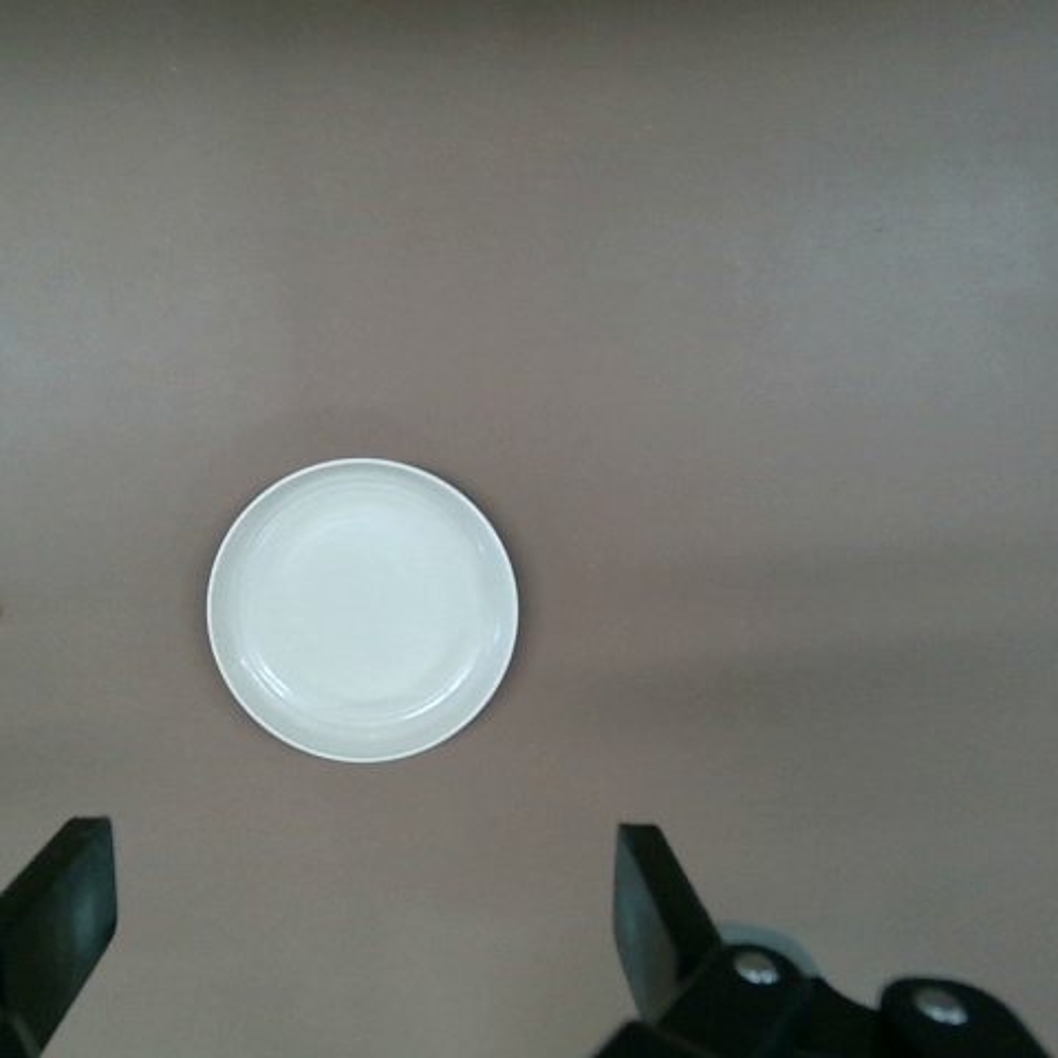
the empty beige plate located at x=362, y=611 width estimate	7.9 inches.
